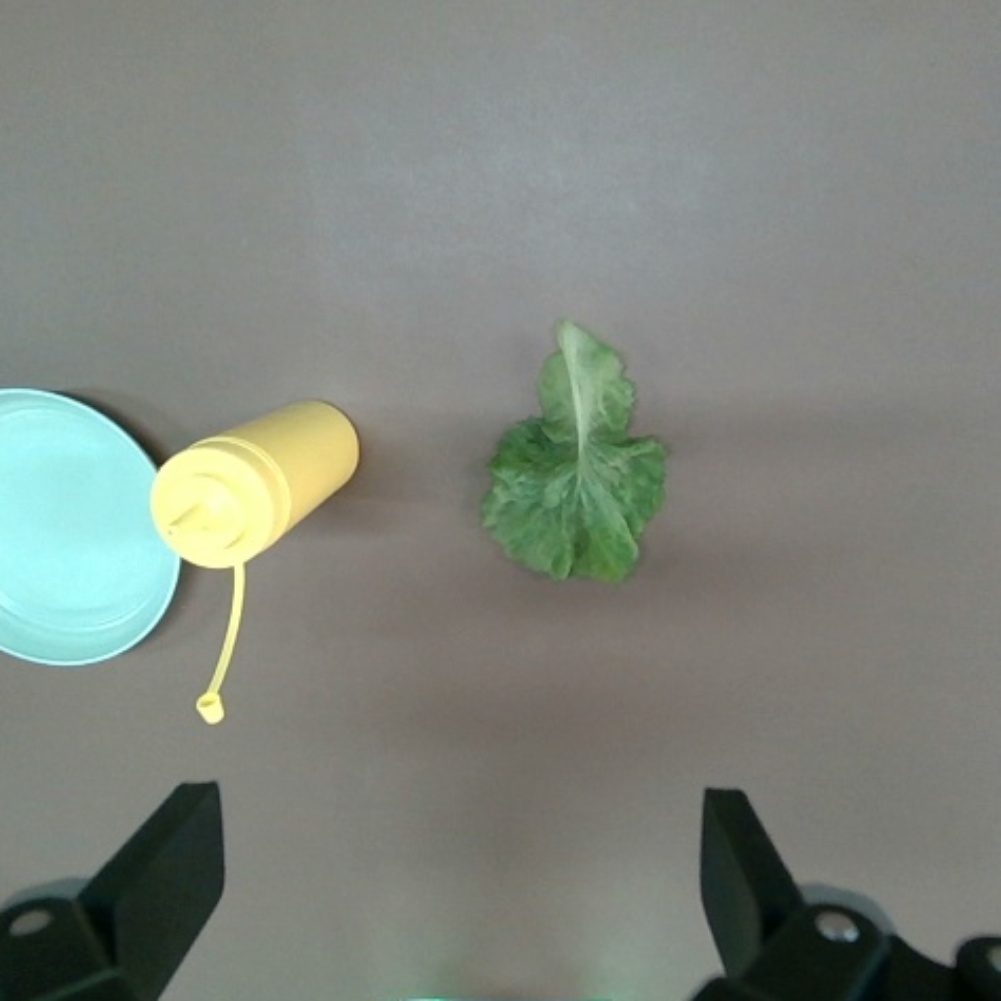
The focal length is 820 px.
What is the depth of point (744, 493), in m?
0.544
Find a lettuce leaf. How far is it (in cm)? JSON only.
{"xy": [573, 497], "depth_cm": 53.8}
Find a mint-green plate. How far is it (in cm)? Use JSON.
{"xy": [34, 539], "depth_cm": 58.2}
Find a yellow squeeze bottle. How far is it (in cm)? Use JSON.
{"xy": [239, 486], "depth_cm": 39.3}
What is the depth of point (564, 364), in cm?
52.0
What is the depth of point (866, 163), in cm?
48.5
